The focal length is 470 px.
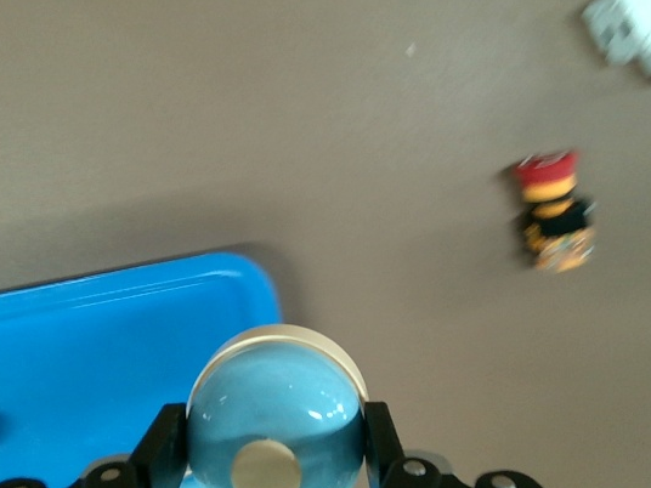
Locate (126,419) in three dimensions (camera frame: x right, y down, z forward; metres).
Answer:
(-0.154, 0.136, 0.353)

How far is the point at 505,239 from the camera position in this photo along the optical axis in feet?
1.156

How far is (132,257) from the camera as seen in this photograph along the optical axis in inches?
13.16

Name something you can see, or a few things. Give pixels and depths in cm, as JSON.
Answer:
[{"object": "pale blue bell", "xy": [276, 442], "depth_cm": 13.0}]

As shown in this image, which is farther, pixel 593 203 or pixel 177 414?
pixel 593 203

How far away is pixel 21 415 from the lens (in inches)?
13.59

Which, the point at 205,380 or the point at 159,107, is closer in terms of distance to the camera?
the point at 205,380

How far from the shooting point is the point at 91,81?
0.312 metres

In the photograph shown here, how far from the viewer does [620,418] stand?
387 mm

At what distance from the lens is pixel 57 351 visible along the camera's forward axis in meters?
0.338

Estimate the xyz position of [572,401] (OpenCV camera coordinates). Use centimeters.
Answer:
(19.8, 12.6, 38.1)

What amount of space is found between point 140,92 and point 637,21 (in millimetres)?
320

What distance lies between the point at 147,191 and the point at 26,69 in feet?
0.368

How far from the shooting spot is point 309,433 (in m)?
0.133

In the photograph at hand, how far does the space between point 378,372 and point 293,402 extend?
0.788ft

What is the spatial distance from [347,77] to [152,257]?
0.617 ft

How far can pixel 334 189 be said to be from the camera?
337 mm
